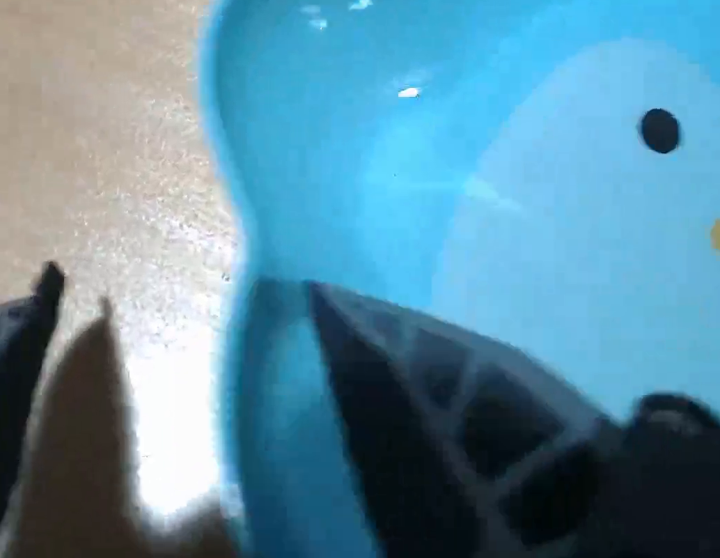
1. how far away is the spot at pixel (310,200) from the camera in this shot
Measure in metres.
Somewhere near 0.147 metres.
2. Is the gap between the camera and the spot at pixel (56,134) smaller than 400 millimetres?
yes
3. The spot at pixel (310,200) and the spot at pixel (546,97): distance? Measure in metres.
Roughly 0.066 metres in a straight line.
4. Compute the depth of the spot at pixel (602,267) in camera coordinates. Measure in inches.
Roughly 6.2 inches.
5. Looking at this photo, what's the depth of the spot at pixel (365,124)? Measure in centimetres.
The spot at pixel (365,124) sits about 15.9 centimetres away.
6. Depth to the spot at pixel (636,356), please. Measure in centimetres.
Roughly 15.4 centimetres from the viewpoint.
